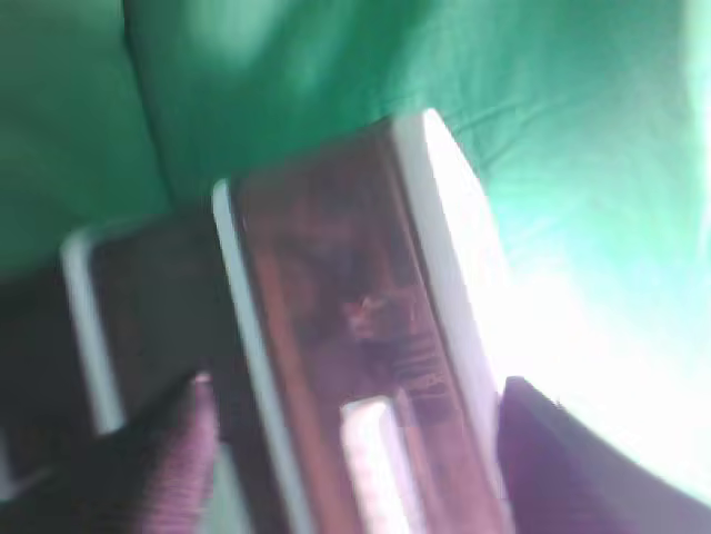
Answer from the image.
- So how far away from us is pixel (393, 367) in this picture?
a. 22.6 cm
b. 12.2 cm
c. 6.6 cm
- a
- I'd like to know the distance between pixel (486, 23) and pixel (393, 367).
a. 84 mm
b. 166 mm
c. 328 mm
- c
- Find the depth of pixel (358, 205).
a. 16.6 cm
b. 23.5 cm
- b
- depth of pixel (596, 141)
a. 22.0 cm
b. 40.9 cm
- b
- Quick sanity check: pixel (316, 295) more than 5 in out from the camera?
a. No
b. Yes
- b
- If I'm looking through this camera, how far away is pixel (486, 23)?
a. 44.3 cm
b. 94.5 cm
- a
